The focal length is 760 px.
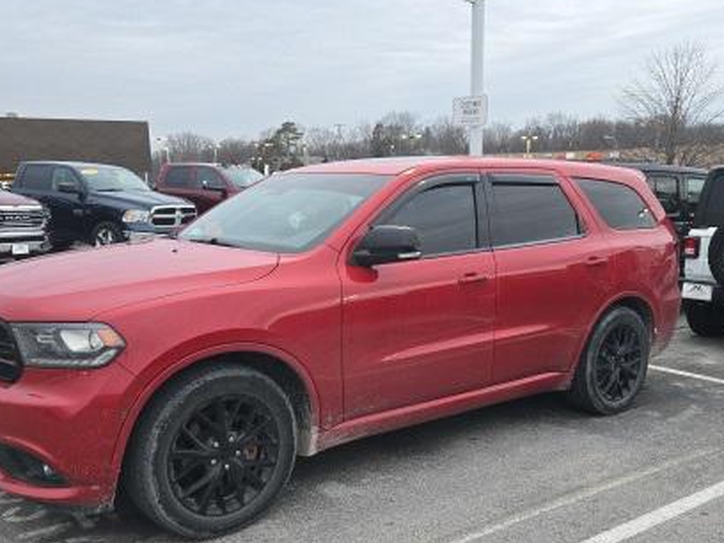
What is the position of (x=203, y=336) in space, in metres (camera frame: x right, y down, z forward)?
(-0.69, 0.28, 3.30)

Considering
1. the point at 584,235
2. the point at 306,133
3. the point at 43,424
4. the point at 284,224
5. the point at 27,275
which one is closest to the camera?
the point at 43,424

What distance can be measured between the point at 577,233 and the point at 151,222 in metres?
10.0

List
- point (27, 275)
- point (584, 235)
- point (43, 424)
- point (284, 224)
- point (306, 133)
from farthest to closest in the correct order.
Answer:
point (306, 133) > point (584, 235) > point (284, 224) > point (27, 275) > point (43, 424)

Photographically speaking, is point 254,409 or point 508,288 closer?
point 254,409

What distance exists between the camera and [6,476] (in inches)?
127

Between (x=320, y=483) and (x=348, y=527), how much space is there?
0.55m

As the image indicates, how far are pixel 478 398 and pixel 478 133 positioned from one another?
9.55 metres

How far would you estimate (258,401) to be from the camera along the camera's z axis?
3.51 meters

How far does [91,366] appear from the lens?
10.2 feet

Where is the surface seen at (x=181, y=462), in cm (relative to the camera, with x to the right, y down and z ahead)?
(-80, 85, 335)

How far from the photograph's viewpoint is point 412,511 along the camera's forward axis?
3.73m

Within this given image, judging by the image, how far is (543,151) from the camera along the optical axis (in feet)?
187

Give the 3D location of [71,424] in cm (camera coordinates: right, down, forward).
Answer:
(-118, 62, 305)

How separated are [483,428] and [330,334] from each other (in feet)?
5.71

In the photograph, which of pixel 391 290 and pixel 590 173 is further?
pixel 590 173

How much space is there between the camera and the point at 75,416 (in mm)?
3044

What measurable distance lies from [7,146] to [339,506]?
173ft

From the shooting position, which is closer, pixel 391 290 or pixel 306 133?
pixel 391 290

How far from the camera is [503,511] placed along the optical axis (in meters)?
3.74

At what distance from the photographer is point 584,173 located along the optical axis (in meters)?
5.40

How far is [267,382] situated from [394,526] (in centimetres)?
92

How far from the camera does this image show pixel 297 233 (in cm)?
411
